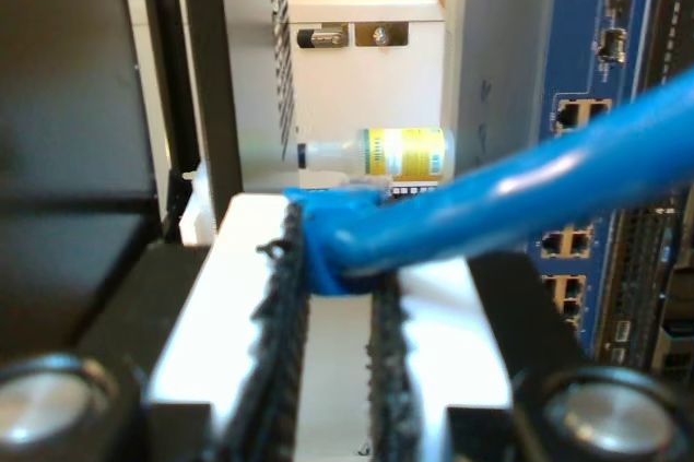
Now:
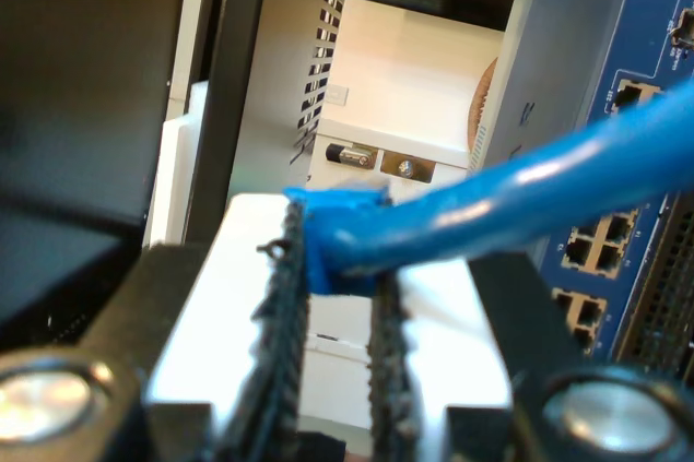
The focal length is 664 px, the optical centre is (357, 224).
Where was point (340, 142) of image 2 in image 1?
[308, 26]
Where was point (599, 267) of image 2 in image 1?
[573, 251]
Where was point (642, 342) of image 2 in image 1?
[620, 304]
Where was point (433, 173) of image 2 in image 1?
[408, 34]
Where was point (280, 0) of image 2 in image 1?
[245, 91]
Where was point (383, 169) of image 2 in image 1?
[358, 44]
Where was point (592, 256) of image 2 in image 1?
[566, 244]
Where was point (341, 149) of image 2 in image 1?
[311, 32]
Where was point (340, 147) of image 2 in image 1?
[310, 32]
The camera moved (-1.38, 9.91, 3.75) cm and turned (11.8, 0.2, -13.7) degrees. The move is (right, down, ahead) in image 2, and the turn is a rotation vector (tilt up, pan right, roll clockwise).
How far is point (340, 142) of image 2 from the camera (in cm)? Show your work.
Match in image 1: (308, 26)
Lens distortion: small
With the camera's turn undone = (308, 26) rotated by (-11.8, -0.2, 13.7) degrees = (338, 161)
Shift in y = 161 - 142 = 19 px
Pixels from centre = 161 - 224 = -63 px
Depth = (focal length * move down - pixels from centre * move ahead) / shift = (664 * 9.91 - (-63) * 3.75) / 19 = (6580.24 - (-236.25)) / 19 = 6816.49 / 19 = 358.8 cm
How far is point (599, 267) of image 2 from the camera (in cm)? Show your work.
Match in image 1: (573, 251)
Lens distortion: small
With the camera's turn undone = (573, 251) rotated by (-11.8, -0.2, 13.7) degrees = (549, 443)
Shift in y = 443 - 267 = 176 px
Pixels from centre = 443 - 224 = 219 px
Depth = (focal length * move down - pixels from centre * move ahead) / shift = (664 * 9.91 - 219 * 3.75) / 176 = (6580.24 - 821.25) / 176 = 5758.99 / 176 = 32.7 cm
